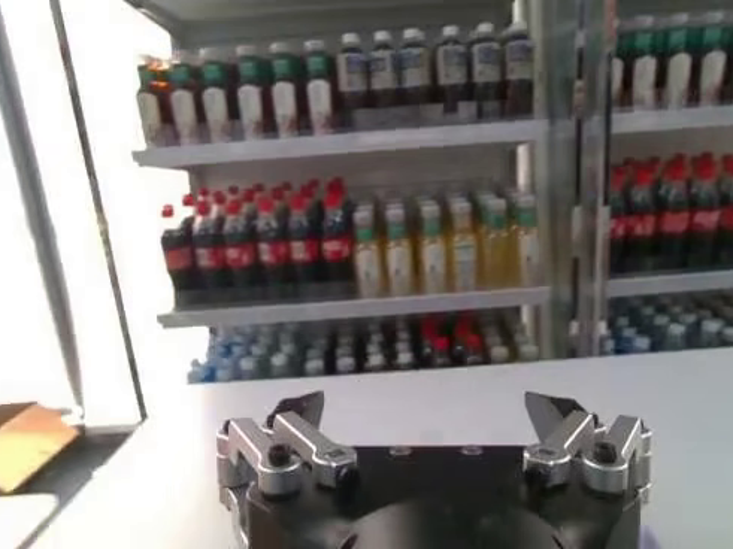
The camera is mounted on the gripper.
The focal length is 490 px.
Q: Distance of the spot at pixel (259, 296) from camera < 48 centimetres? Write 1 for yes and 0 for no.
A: 0
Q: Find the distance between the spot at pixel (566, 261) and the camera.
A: Estimated at 101.0 centimetres.
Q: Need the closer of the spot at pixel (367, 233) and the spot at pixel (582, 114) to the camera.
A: The spot at pixel (582, 114) is closer to the camera.
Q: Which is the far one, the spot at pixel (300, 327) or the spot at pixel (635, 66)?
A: The spot at pixel (300, 327) is the more distant one.
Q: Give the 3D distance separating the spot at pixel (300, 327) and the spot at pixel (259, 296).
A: It comes to 24.4 centimetres.
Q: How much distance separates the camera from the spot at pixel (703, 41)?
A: It's about 99.8 centimetres away.
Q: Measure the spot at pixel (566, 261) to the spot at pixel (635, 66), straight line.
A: The distance is about 44.4 centimetres.
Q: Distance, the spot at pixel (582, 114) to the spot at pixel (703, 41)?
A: It comes to 37.4 centimetres.
